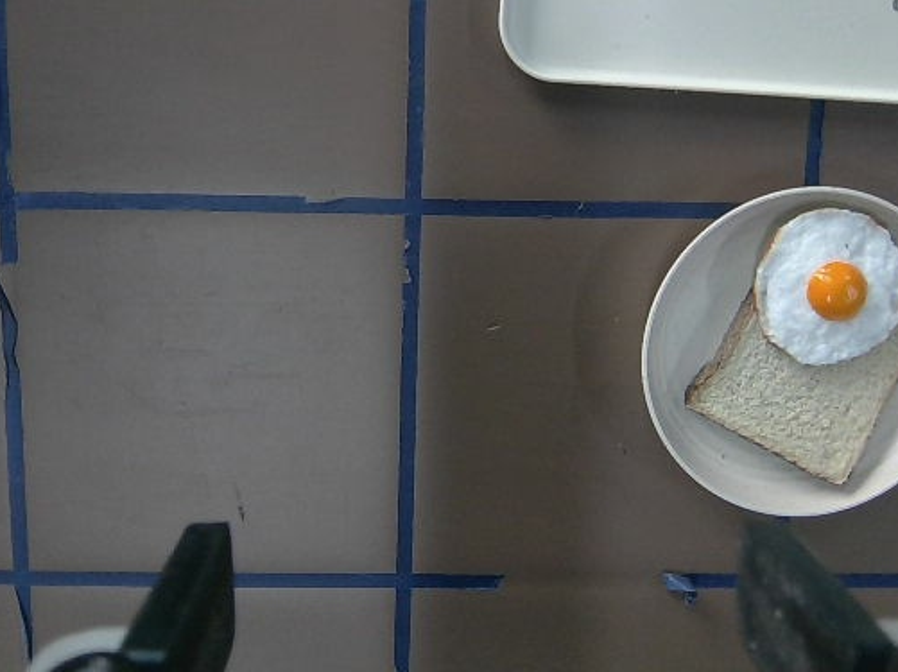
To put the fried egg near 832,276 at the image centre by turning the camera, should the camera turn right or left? right
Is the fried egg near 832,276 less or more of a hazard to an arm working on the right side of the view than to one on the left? more
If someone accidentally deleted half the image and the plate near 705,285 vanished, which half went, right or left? right
